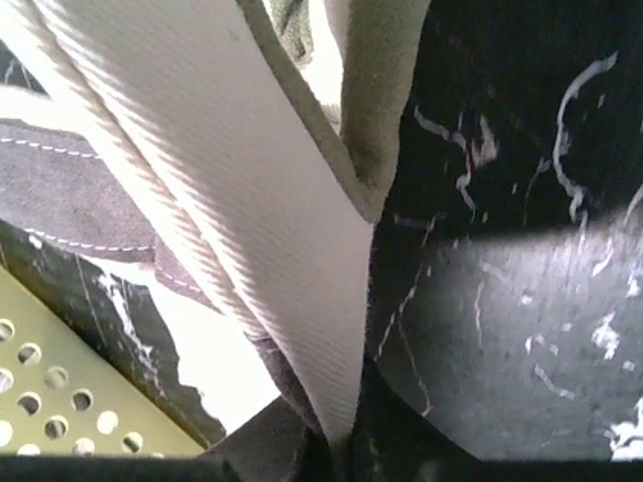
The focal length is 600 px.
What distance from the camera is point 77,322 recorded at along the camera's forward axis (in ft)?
0.90

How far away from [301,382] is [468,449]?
12.0cm

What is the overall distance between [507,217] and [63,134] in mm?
113

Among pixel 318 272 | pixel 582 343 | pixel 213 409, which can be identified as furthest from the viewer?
pixel 213 409

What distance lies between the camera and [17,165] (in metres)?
0.17

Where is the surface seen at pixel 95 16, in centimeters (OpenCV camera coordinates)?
(-2.3, -2.3, 6.4)

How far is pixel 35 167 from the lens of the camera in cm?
16.7

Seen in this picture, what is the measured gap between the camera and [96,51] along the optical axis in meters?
0.07

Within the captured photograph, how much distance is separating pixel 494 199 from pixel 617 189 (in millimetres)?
26

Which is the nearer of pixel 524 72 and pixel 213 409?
pixel 524 72

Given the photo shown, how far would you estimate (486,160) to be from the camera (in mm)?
128

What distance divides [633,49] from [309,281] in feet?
0.23

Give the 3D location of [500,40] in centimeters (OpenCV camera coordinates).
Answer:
(3.3, -3.7, 11.2)

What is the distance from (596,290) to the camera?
0.13 metres

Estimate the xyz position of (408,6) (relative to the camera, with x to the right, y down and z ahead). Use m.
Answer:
(0.015, -0.041, 0.105)

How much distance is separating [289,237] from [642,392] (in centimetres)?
11.1

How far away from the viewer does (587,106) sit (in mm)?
111

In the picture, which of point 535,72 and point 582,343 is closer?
point 535,72

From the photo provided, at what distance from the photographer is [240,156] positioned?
0.08m

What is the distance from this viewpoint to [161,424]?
0.28m

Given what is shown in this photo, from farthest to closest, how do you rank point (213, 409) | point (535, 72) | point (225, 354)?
point (213, 409), point (225, 354), point (535, 72)

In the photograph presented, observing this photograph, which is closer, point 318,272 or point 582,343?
point 318,272

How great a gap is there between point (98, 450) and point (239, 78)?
23.3cm
